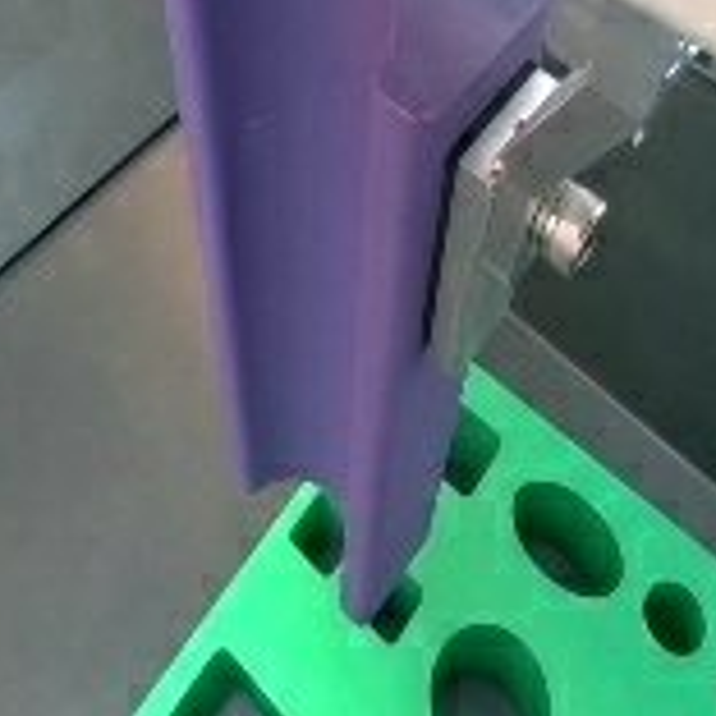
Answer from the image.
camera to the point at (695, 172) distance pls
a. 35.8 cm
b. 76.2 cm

a

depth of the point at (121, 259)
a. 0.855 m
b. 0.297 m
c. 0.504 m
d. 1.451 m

c

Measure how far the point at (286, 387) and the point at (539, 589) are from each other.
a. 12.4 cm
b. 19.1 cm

b

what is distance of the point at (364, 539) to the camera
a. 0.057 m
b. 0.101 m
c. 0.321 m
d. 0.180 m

d

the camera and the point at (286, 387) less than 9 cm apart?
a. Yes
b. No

b

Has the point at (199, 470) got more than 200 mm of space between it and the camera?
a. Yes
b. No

a

